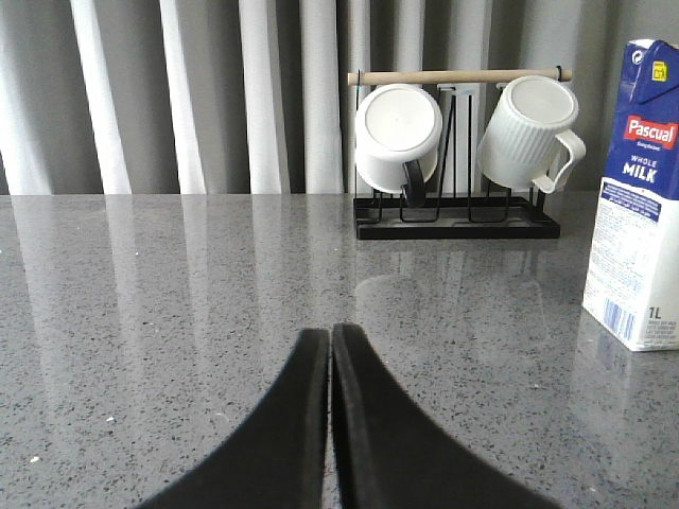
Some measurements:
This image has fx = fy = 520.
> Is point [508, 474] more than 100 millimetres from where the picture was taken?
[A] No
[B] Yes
B
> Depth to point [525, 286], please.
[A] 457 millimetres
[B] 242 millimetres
A
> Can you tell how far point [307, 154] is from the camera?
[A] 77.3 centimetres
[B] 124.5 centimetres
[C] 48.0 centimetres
A
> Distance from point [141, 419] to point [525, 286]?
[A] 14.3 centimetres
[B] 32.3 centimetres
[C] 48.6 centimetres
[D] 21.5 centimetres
B
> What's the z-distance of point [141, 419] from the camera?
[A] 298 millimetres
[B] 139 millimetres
A
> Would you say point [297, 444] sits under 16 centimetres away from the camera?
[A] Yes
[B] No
A
